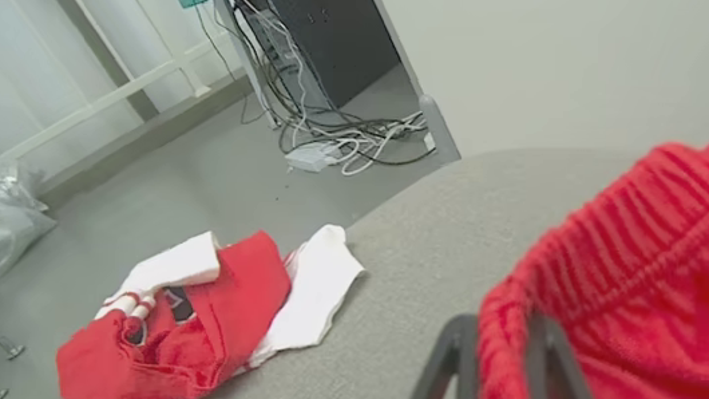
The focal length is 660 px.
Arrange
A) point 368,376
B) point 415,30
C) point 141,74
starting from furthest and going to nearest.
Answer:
point 141,74
point 415,30
point 368,376

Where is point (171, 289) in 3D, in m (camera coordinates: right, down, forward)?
(-0.114, 0.059, 0.452)

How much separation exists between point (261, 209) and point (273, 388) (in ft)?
4.440

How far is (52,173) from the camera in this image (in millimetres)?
2595

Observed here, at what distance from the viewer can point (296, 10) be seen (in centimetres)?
187.8

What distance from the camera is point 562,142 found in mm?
936

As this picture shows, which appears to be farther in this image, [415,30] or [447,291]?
[415,30]

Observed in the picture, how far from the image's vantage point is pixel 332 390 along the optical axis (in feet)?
1.111

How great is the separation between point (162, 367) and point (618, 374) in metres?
0.306

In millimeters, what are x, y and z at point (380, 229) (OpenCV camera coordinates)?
(20, 22, 498)

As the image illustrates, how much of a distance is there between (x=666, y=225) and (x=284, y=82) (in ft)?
6.349

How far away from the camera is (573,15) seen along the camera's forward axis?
0.784m

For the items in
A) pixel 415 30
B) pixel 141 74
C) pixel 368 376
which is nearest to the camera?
pixel 368 376

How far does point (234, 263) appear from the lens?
47.4cm

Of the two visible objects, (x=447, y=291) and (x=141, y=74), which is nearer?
(x=447, y=291)

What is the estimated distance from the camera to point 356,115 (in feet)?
6.408

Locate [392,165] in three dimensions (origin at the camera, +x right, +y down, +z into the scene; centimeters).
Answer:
(9.4, -8.1, 161.6)

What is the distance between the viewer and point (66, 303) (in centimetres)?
185.2

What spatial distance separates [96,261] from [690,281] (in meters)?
2.086

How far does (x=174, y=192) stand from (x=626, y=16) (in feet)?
5.630

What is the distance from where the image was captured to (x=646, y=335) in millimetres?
136
